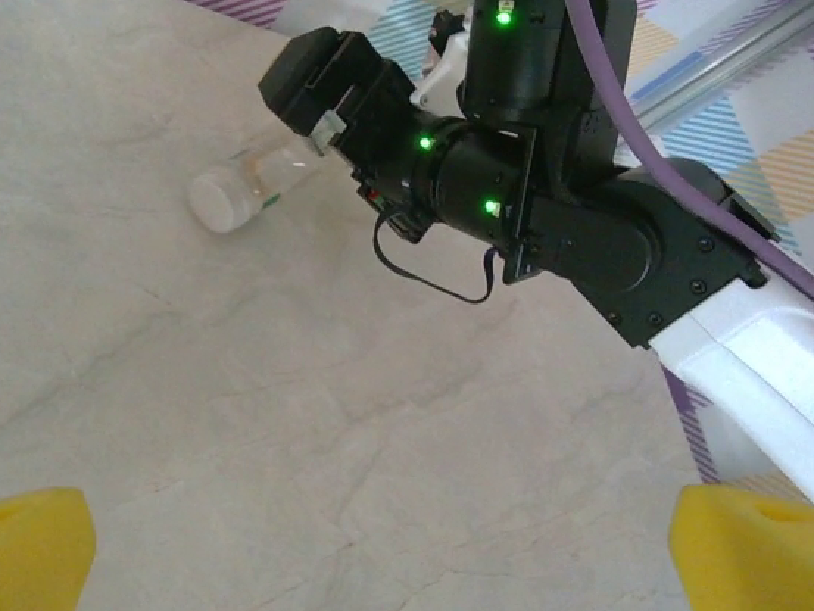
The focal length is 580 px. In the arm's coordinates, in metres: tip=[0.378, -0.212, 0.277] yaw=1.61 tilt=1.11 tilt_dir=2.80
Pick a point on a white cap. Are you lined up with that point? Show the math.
White cap: pixel (223, 200)
Where the gripper would land if it went straight down: (59, 594)
Offset right in the picture: about 0.031 m
Offset up in the picture: about 0.217 m
Picture right, in the arm's axes = (cos(yaw), sin(yaw)) = (cos(1.61), sin(1.61)) = (-0.039, 0.999)
Picture up, in the arm's axes = (-sin(yaw), cos(yaw)) = (-0.999, -0.039)
Move = offset right * picture right + offset up * picture up = 0.031 * (-0.039, 0.999) + 0.217 * (-0.999, -0.039) = (-0.218, 0.023) m
New position = tip + move = (0.378, -0.212) + (-0.218, 0.023) = (0.160, -0.189) m
Length of the move = sqrt((-0.218)^2 + 0.023^2) = 0.219 m
Lined up (within 0.02 m)? 0.219 >= 0.02, so no
